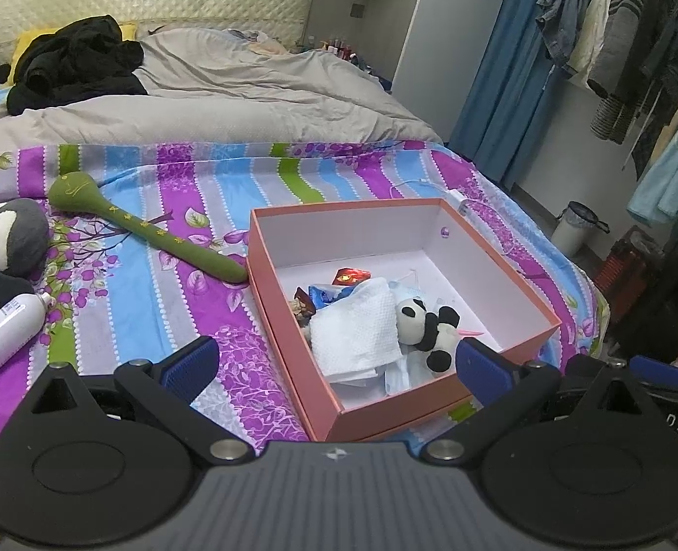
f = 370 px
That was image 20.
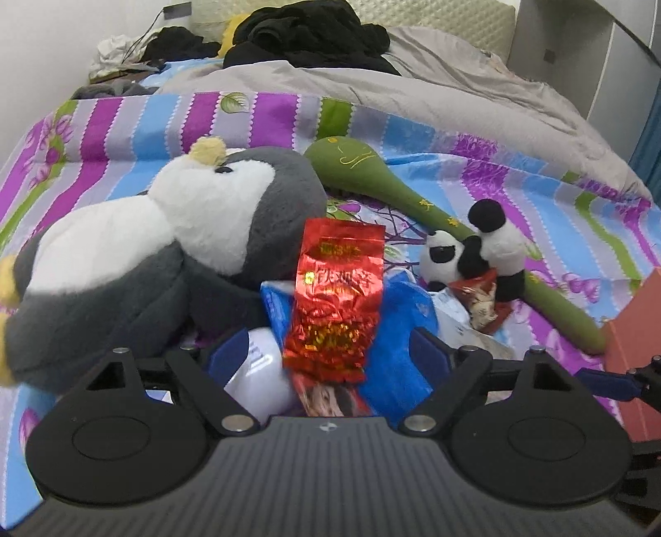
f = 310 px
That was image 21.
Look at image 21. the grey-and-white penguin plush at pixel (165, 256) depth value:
0.188 metres
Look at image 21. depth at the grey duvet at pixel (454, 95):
0.480 metres
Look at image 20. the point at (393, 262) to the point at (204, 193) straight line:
0.383 metres
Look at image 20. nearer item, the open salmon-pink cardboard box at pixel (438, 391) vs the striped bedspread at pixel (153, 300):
the open salmon-pink cardboard box
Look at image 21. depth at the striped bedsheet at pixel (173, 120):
0.404 metres
